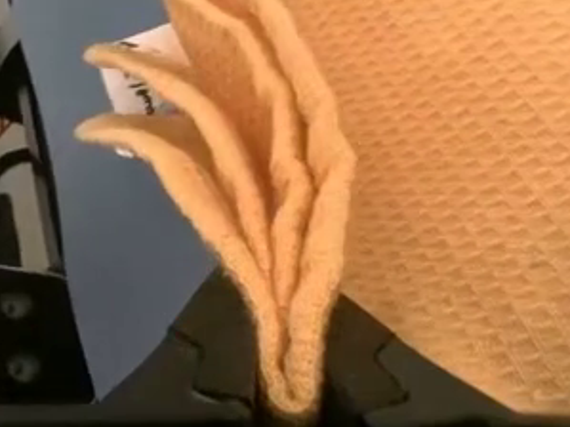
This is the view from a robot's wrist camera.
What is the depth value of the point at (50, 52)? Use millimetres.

231 millimetres.

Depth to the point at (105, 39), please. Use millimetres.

Its depth is about 211 millimetres.

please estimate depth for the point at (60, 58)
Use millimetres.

It's about 225 millimetres away.

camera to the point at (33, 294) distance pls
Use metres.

Close to 0.173 metres.

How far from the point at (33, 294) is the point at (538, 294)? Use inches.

Best guess: 5.1 inches.

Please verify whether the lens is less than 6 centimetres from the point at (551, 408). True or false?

false

